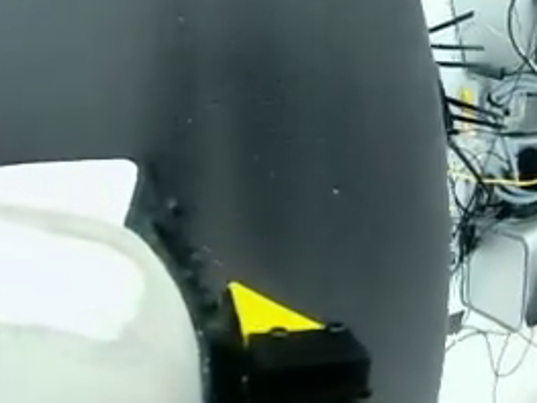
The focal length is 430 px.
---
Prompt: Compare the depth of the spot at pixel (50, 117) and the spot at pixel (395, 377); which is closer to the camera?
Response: The spot at pixel (50, 117).

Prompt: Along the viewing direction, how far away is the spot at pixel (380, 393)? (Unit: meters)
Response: That's 0.213 meters.

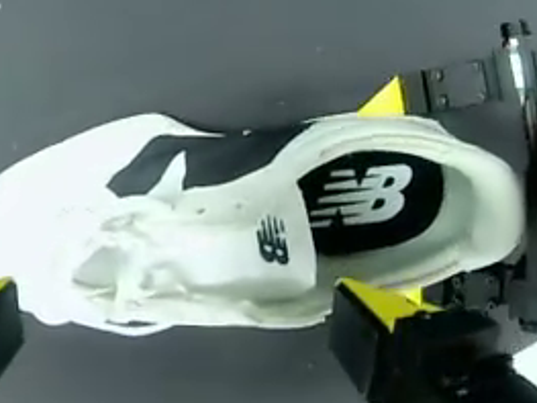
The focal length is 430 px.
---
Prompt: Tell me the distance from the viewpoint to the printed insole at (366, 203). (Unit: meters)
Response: I'd estimate 0.221 meters.

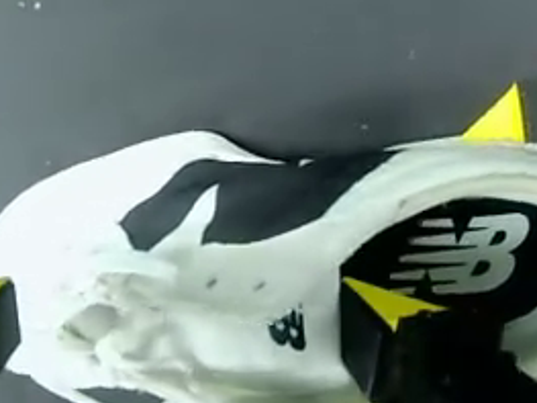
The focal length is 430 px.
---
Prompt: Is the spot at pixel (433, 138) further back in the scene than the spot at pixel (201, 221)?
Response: yes

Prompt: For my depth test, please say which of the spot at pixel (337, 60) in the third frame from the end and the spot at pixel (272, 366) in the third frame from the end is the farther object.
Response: The spot at pixel (337, 60) in the third frame from the end.

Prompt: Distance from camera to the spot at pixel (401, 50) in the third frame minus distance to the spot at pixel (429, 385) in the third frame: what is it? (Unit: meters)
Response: Roughly 0.113 meters.

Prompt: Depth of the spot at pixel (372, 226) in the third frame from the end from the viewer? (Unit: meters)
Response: 0.196 meters or so.

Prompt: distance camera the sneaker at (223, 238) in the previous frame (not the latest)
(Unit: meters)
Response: Roughly 0.173 meters.

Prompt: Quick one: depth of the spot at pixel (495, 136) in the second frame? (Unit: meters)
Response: 0.180 meters or so.

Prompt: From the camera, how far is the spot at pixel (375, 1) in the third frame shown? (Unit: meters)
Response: That's 0.181 meters.

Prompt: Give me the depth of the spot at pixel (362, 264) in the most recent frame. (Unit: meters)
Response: The camera is 0.158 meters from the spot at pixel (362, 264) in the most recent frame.

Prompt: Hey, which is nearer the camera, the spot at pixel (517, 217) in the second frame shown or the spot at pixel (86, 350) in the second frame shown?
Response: The spot at pixel (517, 217) in the second frame shown is closest.

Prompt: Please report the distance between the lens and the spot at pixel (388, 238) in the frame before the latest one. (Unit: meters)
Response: Depth: 0.224 meters.

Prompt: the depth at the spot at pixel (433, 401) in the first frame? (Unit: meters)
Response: 0.223 meters or so.

